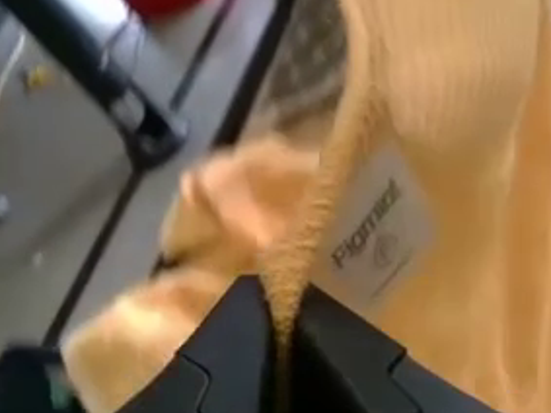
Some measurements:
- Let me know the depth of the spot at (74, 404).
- Looks like 0.504 meters.
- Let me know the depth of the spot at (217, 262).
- Looks like 0.530 meters.
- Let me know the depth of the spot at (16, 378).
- Looks like 0.486 meters.
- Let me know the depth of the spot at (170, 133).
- Looks like 2.081 meters.
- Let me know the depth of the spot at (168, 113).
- Looks like 2.117 meters.
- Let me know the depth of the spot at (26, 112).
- Looks like 2.914 meters.
